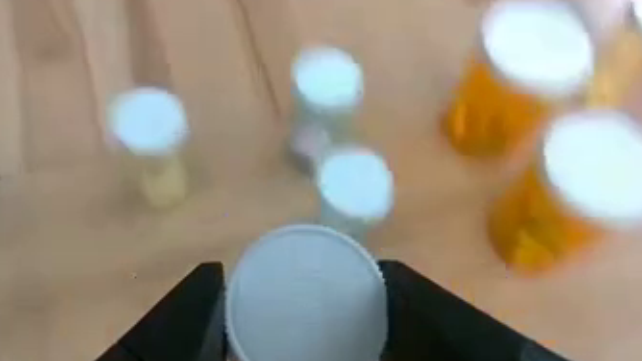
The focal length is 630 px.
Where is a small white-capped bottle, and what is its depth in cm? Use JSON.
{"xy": [325, 68], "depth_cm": 24.2}
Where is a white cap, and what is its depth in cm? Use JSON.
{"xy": [304, 290], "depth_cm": 9.6}
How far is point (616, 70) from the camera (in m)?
0.290
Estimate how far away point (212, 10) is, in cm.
39.2
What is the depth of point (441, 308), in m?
0.086
